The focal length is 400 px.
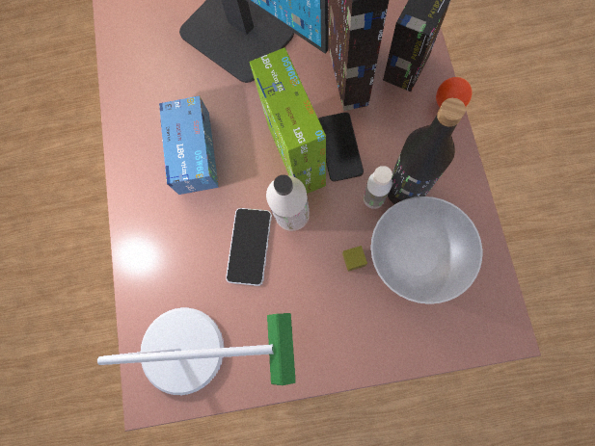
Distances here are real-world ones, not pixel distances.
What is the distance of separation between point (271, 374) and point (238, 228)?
338mm

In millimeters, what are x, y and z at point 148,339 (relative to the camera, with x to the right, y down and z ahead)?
(-278, 217, 728)

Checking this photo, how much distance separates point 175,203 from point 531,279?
138.1cm

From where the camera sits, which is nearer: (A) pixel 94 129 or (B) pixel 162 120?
(B) pixel 162 120

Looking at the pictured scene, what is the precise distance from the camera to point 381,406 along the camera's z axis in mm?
1442

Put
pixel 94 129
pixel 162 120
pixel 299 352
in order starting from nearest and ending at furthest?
pixel 299 352, pixel 162 120, pixel 94 129

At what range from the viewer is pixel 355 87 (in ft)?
2.493

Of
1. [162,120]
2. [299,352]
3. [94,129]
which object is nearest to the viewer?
[299,352]

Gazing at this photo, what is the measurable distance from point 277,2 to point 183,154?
0.315 meters

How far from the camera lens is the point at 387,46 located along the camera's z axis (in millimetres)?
868

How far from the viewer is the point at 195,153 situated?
0.765 metres

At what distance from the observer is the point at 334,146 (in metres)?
0.809

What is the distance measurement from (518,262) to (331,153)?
3.684 ft

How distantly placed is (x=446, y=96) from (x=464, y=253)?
30.5cm

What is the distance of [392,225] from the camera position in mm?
742

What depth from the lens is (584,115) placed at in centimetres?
167.3

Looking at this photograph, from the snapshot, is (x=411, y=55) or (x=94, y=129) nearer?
(x=411, y=55)

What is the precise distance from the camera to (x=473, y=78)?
1751 millimetres

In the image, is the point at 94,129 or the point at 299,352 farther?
the point at 94,129

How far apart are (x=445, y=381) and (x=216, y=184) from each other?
1.175 m

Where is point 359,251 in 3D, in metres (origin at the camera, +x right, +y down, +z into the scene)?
(0.113, 0.054, 0.724)

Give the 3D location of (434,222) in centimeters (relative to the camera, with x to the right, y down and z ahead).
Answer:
(25.7, -0.1, 74.1)

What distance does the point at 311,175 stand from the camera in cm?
71.4
